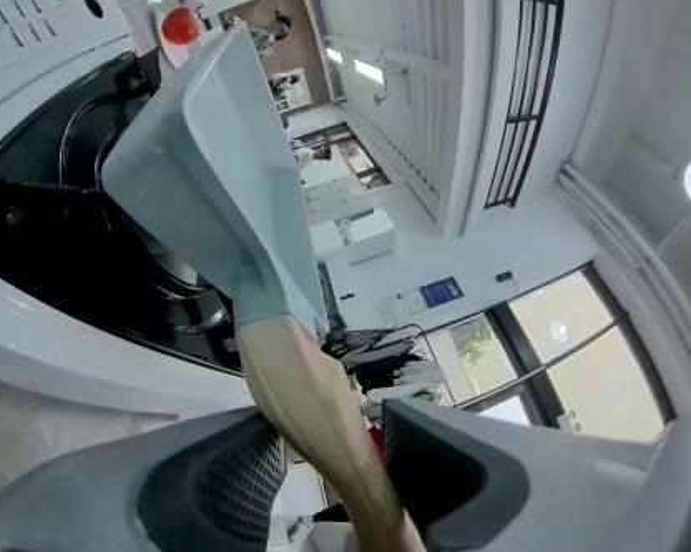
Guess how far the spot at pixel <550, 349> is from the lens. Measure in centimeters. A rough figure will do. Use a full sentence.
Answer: From the lens, the spot at pixel <550, 349> is about 232cm away.
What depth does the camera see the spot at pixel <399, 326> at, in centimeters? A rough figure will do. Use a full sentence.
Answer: From the viewpoint of this photo, the spot at pixel <399, 326> is 262cm away.
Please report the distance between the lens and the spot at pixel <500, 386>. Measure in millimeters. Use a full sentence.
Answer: The depth of the spot at pixel <500, 386> is 2263mm.
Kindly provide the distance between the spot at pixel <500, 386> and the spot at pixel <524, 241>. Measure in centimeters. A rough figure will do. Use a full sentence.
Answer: A string stretched from the spot at pixel <500, 386> to the spot at pixel <524, 241> would measure 184cm.
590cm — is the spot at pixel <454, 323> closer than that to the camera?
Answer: Yep
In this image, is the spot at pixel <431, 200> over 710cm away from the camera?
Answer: Nope
